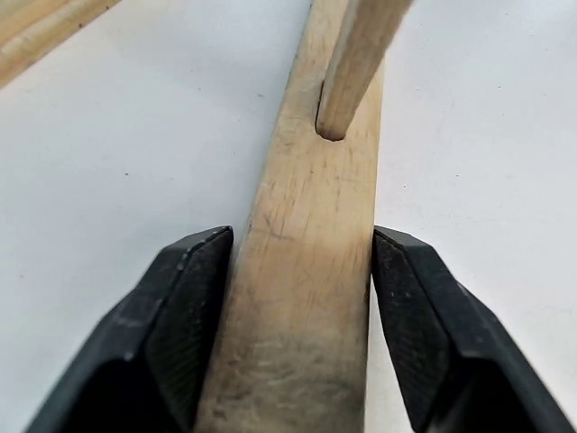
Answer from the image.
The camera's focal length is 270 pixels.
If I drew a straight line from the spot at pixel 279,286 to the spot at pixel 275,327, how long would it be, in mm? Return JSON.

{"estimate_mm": 11}

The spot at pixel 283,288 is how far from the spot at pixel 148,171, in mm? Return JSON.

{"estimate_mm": 71}

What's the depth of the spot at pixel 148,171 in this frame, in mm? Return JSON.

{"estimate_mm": 106}

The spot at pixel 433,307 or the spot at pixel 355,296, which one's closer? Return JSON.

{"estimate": "spot at pixel 433,307"}

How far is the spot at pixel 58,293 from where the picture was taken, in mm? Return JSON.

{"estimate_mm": 86}

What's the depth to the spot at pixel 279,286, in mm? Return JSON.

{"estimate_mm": 79}

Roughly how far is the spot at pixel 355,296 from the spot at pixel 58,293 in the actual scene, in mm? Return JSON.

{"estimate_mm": 92}

